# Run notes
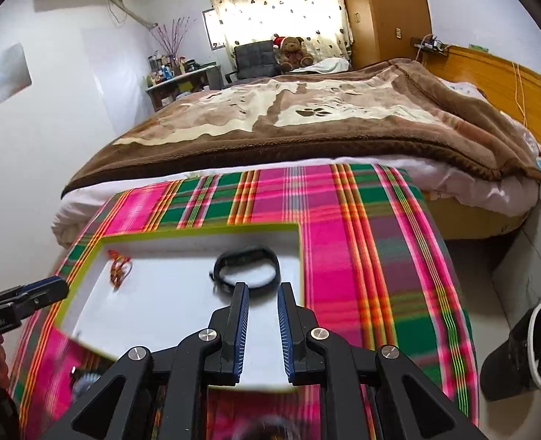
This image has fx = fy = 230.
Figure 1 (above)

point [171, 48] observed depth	192 cm
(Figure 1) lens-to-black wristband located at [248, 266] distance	23 cm
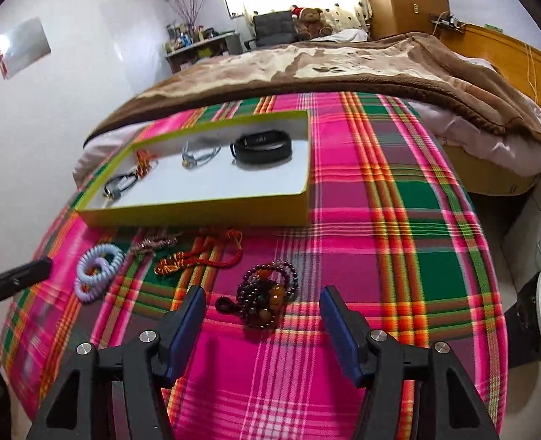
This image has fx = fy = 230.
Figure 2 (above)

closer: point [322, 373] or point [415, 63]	point [322, 373]
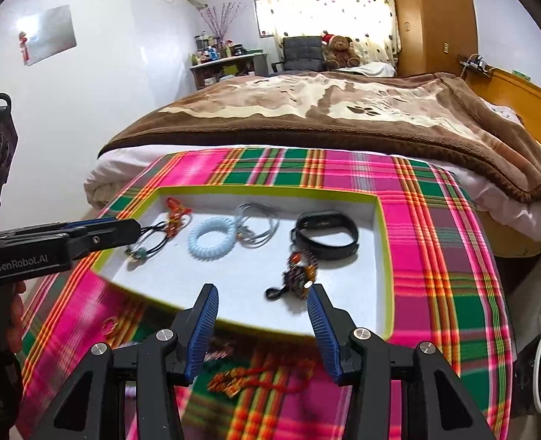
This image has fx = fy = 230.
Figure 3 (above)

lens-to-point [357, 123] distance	59 cm
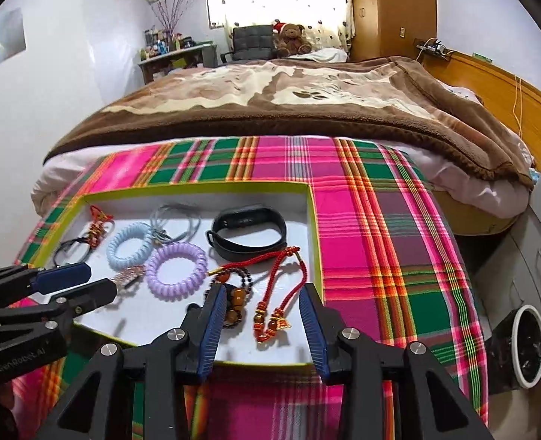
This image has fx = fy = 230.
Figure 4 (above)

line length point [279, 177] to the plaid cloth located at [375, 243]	13 cm
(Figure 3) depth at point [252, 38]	202 cm
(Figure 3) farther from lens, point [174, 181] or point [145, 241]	point [174, 181]
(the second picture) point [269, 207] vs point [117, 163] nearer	point [269, 207]
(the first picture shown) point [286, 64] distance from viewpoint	194 cm
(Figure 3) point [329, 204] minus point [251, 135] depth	-28 cm
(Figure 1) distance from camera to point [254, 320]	18 cm
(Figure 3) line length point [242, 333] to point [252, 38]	285 cm
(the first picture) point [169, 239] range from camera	25 cm
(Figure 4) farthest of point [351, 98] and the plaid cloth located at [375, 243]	point [351, 98]
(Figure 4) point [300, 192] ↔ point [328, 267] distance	7 cm
